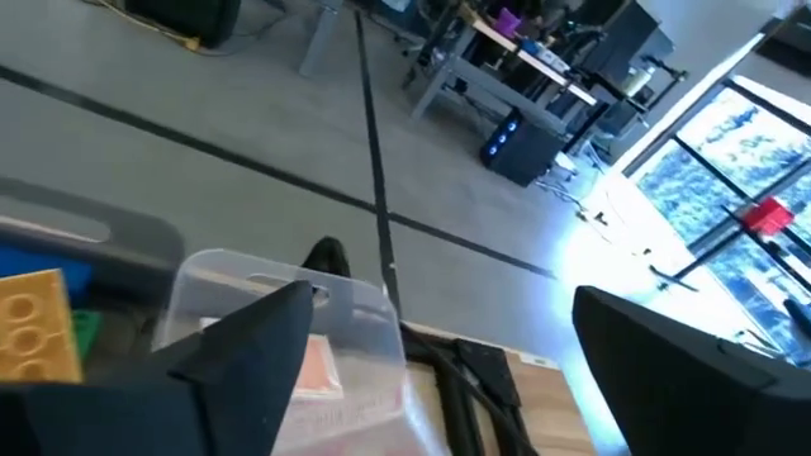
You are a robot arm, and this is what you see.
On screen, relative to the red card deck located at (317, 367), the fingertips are higher.
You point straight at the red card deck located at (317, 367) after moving 8 cm left and 15 cm down.
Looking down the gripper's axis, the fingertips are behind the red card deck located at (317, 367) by 16 cm.
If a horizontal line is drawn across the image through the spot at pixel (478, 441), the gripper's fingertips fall above it.
